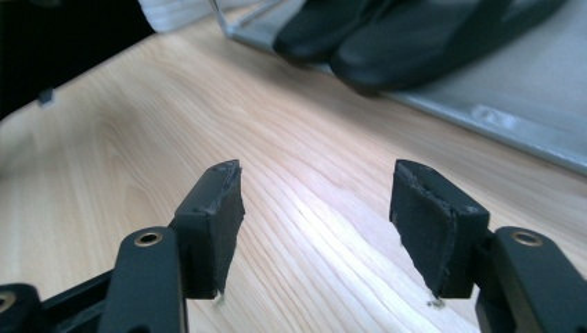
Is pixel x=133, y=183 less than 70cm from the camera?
yep

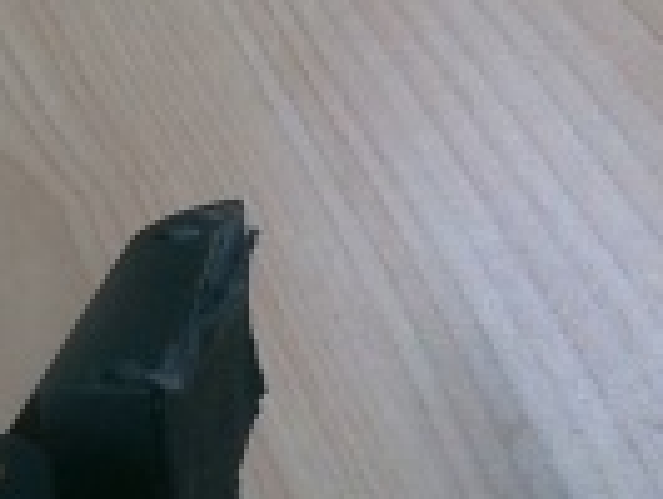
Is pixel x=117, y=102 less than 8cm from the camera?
nope

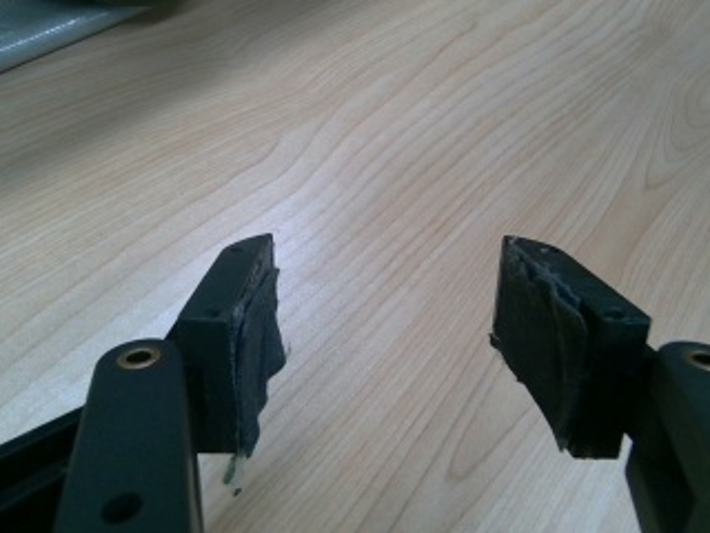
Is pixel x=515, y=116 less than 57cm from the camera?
yep

